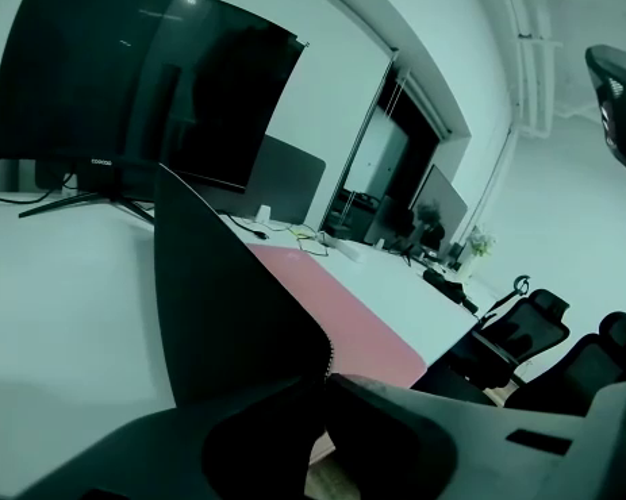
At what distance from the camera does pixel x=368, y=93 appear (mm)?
It's about 887 millimeters away.
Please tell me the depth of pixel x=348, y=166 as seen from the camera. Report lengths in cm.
Somewhere near 104.2 centimeters.
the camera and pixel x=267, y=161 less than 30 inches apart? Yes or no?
yes
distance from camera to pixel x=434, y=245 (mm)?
Around 1184 millimeters.
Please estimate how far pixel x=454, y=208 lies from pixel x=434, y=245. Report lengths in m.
Just about 0.258 meters.
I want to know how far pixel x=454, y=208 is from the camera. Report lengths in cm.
I'd say 108.6 centimeters.
